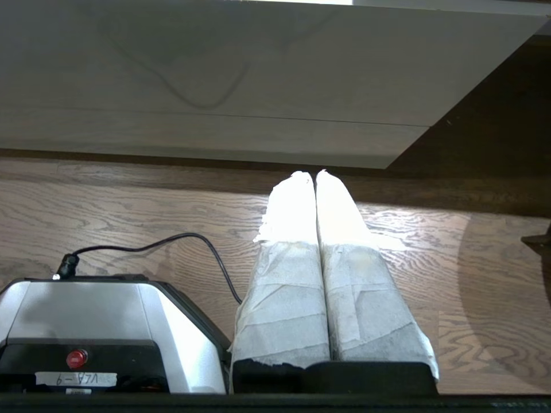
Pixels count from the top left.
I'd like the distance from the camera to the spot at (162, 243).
roughly 859 millimetres
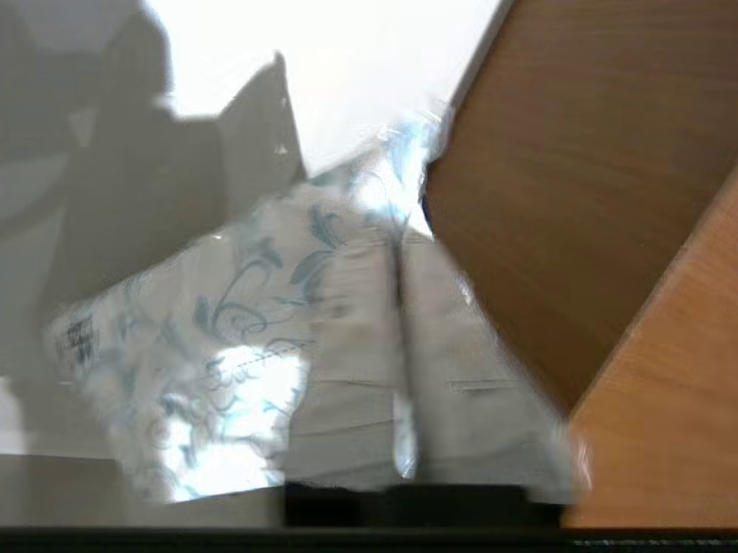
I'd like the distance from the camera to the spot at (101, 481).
roughly 516 millimetres
